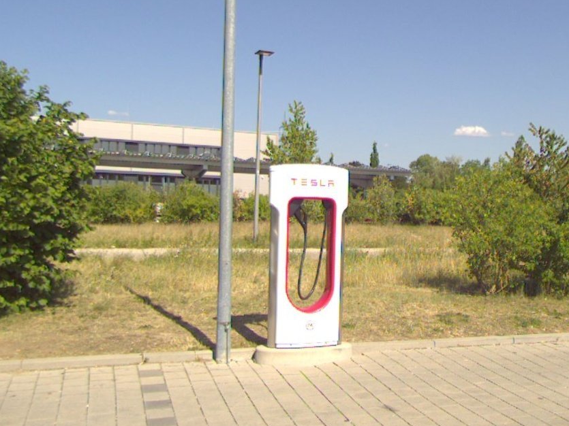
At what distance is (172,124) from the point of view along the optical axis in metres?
69.8

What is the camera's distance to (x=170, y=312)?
25.7ft

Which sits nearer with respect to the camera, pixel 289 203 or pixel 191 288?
pixel 289 203

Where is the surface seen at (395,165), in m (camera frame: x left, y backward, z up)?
(-8.88, -52.72, 3.68)

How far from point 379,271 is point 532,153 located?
27137 mm

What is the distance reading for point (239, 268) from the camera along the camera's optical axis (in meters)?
11.6

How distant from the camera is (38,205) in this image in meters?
7.86

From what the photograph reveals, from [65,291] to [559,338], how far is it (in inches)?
249

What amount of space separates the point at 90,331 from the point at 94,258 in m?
5.83

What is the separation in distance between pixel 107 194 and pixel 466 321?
21.9 m

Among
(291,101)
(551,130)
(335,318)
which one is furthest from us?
(551,130)

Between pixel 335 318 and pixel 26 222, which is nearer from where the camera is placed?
pixel 335 318

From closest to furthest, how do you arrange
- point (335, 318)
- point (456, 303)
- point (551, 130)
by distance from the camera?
1. point (335, 318)
2. point (456, 303)
3. point (551, 130)

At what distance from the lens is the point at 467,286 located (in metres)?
9.98

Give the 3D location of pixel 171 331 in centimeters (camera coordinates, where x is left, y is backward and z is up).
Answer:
(113, -695, -116)

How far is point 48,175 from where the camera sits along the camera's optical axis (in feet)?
27.0

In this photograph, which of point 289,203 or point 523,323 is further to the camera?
point 523,323

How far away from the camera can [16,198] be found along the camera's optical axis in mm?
7982

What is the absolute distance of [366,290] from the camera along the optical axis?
32.0 ft

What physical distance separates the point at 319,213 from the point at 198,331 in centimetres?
178

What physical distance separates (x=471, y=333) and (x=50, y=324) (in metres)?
4.46

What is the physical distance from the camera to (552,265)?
32.3 ft

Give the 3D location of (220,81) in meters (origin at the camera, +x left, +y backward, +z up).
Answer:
(0.57, -6.25, 1.16)
